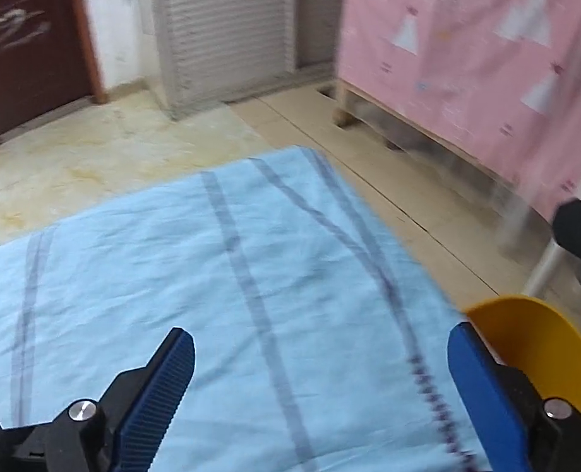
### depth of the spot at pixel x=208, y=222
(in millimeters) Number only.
290

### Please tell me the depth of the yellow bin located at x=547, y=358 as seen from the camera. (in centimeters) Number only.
36.3

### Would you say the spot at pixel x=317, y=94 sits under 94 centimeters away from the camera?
nope

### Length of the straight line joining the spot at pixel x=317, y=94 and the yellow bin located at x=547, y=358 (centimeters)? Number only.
201.0

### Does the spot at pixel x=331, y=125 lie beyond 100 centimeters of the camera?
yep

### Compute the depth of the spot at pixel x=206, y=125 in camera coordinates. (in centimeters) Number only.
190.2

